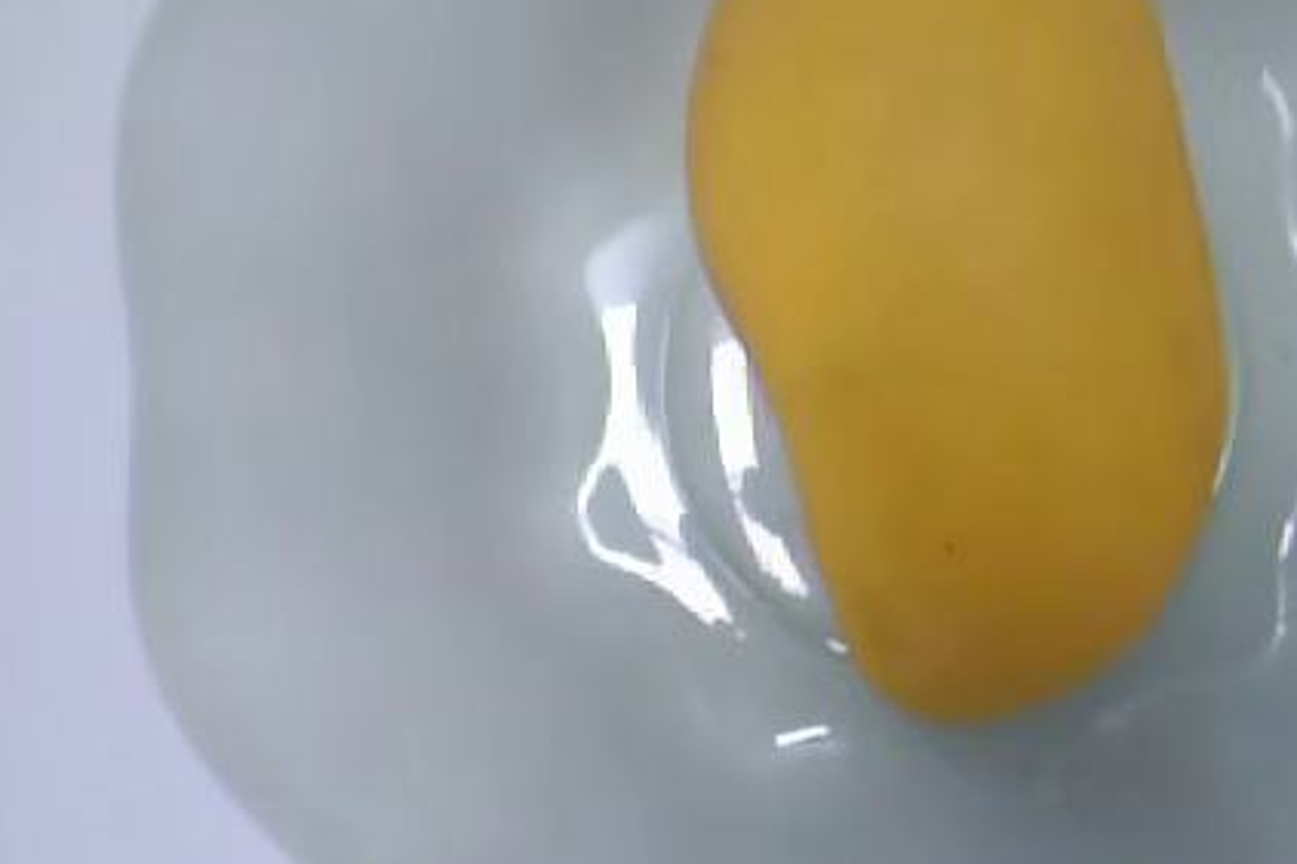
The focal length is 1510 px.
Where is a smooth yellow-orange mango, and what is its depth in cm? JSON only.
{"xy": [951, 238], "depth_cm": 18.5}
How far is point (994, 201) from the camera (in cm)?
18.5
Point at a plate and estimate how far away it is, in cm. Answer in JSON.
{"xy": [487, 616], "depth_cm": 22.5}
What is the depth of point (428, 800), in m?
0.21
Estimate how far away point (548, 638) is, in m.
0.23
